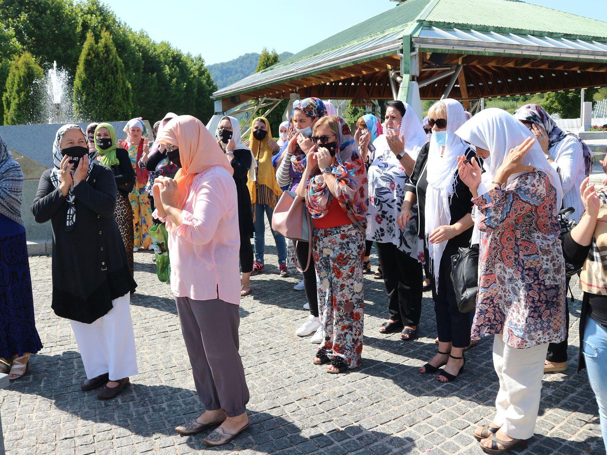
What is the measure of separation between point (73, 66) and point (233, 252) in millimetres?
39174

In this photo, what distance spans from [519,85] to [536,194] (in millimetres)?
14204

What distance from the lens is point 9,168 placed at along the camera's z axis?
161 inches

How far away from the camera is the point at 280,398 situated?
3.77 meters

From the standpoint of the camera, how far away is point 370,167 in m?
4.89

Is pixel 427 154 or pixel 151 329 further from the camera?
pixel 151 329

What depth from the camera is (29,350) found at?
13.9 feet

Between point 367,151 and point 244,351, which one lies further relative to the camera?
point 367,151

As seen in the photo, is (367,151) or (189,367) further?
(367,151)

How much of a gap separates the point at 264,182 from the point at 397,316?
2908 millimetres

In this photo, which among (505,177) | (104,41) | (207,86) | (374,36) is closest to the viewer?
(505,177)

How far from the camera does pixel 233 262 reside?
3099 millimetres

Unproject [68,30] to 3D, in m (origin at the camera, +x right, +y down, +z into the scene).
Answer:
(-16.86, -14.08, 35.70)

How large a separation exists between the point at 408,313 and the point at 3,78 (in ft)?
113

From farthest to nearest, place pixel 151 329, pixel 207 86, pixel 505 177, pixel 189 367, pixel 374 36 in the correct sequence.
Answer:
pixel 207 86 > pixel 374 36 > pixel 151 329 > pixel 189 367 > pixel 505 177

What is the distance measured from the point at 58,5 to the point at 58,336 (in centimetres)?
3766

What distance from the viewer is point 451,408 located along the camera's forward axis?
3527mm

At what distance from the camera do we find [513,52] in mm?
7687

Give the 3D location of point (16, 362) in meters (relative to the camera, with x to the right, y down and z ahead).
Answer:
(-2.44, 1.15, 4.23)

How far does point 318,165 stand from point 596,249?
2128mm

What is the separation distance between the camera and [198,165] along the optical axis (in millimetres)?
3042

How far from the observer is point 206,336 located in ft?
10.2

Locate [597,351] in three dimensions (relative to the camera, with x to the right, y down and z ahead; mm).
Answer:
(1419, 595, 2404)
